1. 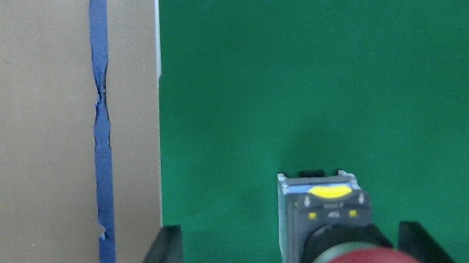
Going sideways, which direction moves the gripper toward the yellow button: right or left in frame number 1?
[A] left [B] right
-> [B] right
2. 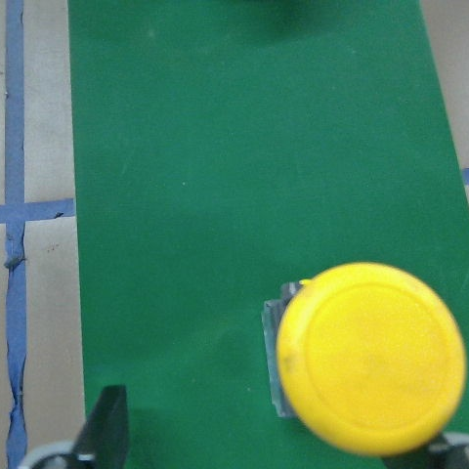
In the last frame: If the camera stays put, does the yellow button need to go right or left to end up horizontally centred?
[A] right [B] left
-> [B] left
